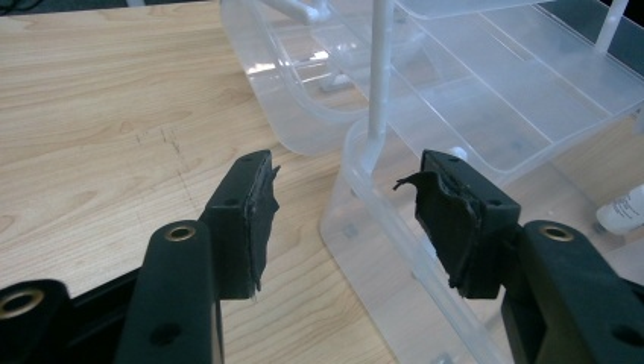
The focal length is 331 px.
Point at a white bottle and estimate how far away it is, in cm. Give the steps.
Location: (623, 211)
Opposite edges: (618, 199), (633, 228)
Size in the image = √((633 - 618)² + (228 - 199)²) = 33 px
True size ≈ 3.0 cm
Depth = focal length × true size / size in the image = 331 × 3.0 / 33 = 30.1 cm
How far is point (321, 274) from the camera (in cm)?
25.6
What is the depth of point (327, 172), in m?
0.31
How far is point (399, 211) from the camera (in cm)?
30.4
